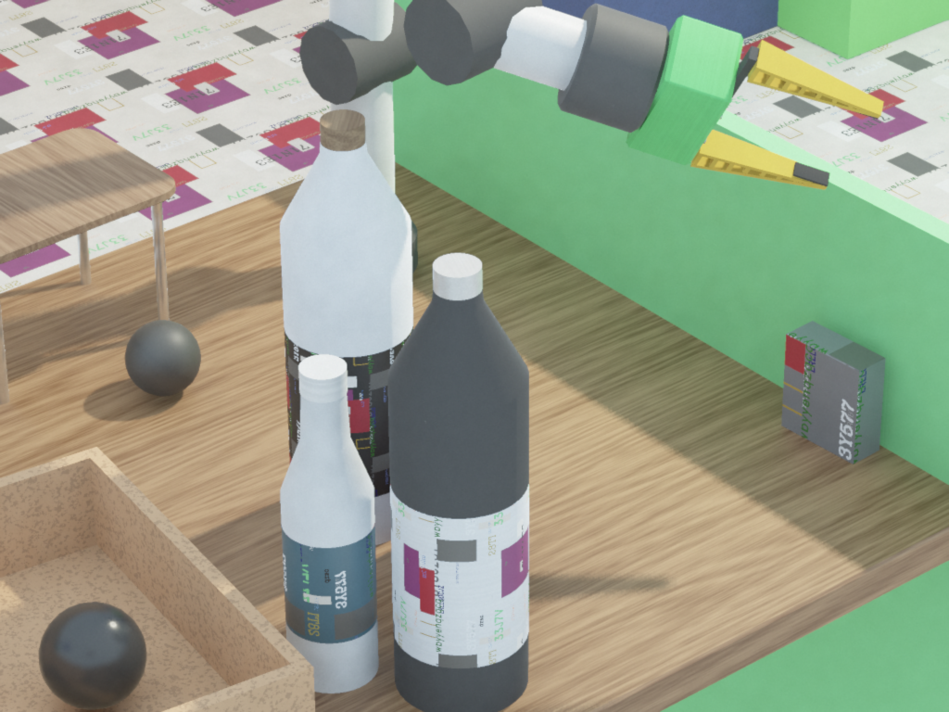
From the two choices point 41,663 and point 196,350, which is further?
point 196,350

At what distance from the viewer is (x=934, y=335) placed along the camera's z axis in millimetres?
2302

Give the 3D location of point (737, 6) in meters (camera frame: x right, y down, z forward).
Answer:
(0.346, -0.460, 4.315)

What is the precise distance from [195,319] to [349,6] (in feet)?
0.907

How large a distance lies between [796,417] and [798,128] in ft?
5.836

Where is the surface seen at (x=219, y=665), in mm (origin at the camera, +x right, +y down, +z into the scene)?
(-167, 202, 2146)

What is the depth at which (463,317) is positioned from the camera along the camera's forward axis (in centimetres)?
199.1

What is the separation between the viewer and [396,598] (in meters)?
2.101

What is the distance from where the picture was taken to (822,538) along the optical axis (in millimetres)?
2288

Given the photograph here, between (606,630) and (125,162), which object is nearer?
(606,630)

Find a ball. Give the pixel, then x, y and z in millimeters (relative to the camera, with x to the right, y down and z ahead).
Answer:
[162,358], at (-230, 2, 2417)

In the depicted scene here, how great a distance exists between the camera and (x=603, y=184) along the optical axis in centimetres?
254.9

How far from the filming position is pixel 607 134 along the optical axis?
2523mm

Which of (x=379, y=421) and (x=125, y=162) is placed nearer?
(x=379, y=421)

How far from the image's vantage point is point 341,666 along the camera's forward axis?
2.128 meters

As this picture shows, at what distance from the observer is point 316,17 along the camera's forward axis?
442.2 centimetres

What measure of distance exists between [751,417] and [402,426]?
474 mm

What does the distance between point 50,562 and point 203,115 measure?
196.5 centimetres
